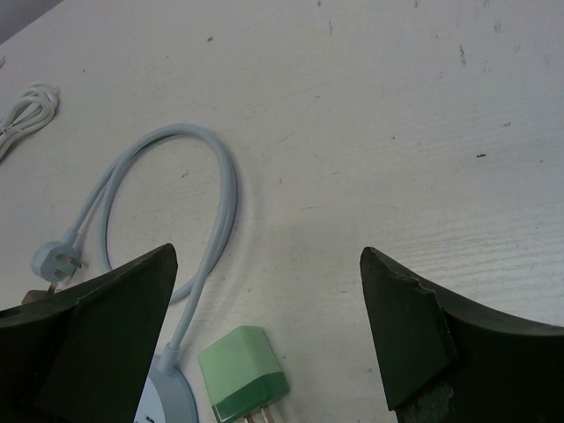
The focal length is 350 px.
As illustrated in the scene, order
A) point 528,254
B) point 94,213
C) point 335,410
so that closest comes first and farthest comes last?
point 528,254 < point 335,410 < point 94,213

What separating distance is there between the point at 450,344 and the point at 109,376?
87mm

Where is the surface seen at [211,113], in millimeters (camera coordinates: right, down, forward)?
(-62, -91, 304)

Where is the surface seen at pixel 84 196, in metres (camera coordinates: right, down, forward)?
(-0.209, -0.021, 0.361)

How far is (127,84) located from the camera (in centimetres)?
38.0

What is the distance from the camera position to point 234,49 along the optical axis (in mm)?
313

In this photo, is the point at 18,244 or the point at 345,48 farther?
the point at 18,244

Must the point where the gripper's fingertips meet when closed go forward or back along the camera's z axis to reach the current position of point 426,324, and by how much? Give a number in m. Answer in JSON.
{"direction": "back", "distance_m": 0.066}

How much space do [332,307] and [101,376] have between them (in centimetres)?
14.3

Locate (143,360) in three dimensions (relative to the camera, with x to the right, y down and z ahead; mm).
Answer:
(-47, 49, 116)

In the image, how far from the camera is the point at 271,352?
21.3 centimetres

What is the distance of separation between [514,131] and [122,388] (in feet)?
0.72

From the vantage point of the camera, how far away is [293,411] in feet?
0.66

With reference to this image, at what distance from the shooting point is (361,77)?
0.24 m

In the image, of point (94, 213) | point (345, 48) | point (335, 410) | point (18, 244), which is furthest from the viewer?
point (18, 244)

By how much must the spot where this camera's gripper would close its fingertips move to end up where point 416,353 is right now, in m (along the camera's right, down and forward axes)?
(0.041, 0.019, -0.060)

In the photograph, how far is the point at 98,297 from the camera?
89mm

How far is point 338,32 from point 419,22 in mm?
60

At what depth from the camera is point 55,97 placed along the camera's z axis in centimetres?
43.6

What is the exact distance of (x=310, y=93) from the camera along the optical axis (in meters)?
0.26

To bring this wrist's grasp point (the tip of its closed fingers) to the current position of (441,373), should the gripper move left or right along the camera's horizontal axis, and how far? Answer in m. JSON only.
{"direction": "right", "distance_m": 0.041}

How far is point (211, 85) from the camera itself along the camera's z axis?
0.32 meters

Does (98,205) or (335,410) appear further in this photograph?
(98,205)

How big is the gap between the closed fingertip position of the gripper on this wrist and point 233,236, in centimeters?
11.1

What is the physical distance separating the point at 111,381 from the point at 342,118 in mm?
206

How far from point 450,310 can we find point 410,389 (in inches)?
1.11
